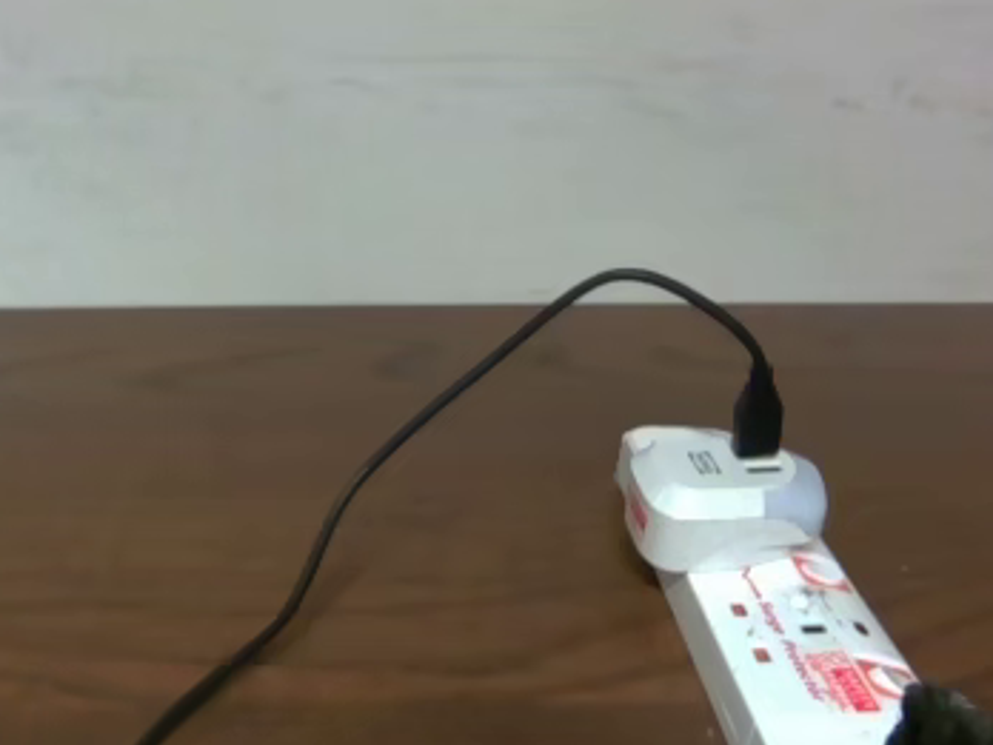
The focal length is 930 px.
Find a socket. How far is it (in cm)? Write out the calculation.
Position in the image: (791, 669)
Opposite edges: (722, 732), (901, 657)
Size in pixels = √((901 - 722)² + (732 - 657)²) = 194 px
True size ≈ 6.4 cm
Depth = focal length × true size / size in pixels = 930 × 6.4 / 194 = 30.7 cm
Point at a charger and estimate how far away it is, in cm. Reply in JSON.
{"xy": [757, 415], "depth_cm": 34.3}
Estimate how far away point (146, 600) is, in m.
0.369
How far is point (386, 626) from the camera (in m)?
0.353
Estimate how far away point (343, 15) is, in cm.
53.1
